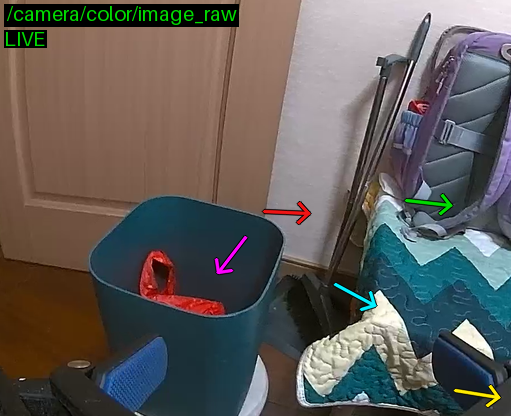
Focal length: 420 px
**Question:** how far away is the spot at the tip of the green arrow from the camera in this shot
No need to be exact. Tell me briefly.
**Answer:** Somewhere near 30 inches.

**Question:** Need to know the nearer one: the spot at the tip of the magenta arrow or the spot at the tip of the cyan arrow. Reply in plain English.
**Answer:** Should be the spot at the tip of the cyan arrow.

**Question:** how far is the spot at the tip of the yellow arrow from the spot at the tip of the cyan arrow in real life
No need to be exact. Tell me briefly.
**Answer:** Best guess: 21 inches.

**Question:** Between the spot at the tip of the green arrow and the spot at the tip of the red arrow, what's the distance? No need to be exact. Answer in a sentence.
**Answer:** The distance is about 16 inches.

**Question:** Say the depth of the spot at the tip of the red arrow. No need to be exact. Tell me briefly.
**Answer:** Approximately 43 inches.

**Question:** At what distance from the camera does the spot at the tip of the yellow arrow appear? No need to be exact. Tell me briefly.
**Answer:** Somewhere near 3 inches.

